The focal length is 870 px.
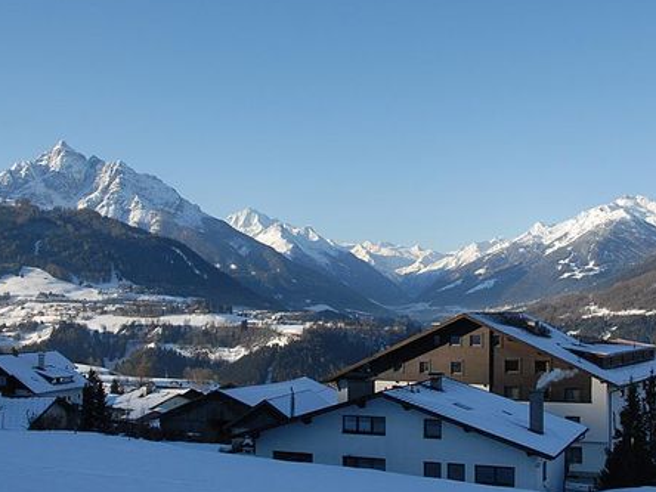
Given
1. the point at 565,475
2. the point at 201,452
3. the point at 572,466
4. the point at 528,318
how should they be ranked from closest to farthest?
the point at 201,452, the point at 565,475, the point at 572,466, the point at 528,318

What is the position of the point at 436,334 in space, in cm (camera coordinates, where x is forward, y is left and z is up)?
(5473, -685, -559)

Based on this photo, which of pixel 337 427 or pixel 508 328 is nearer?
pixel 337 427

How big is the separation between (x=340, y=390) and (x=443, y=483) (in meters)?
29.2

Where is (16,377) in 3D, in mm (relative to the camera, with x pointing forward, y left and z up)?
(75481, 26576, -11267)

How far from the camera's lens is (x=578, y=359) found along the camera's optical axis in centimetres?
5196

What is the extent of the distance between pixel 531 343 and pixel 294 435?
22602mm

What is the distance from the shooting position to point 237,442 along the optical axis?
40.1 m

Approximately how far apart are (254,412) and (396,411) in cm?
1932

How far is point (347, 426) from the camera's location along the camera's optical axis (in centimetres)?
3327

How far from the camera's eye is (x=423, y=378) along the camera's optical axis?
177 ft

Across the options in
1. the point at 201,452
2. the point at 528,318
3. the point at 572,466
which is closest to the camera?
the point at 201,452

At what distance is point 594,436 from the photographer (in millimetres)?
48709

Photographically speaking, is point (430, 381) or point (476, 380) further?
point (476, 380)

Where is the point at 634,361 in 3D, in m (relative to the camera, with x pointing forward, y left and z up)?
(62.21, -22.20, -8.34)

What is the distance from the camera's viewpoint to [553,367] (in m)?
51.2

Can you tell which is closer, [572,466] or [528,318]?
[572,466]

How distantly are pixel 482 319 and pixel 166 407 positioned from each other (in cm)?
3363

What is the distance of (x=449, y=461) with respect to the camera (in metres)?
31.6

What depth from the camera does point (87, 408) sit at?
51956 mm

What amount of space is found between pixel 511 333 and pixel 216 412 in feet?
66.8

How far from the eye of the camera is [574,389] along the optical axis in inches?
1981

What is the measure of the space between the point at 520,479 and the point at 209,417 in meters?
31.8
